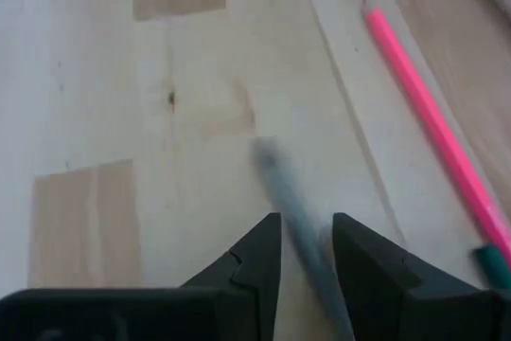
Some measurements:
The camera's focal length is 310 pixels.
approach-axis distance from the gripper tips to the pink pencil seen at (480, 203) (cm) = 1
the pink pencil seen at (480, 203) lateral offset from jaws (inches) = 3 right
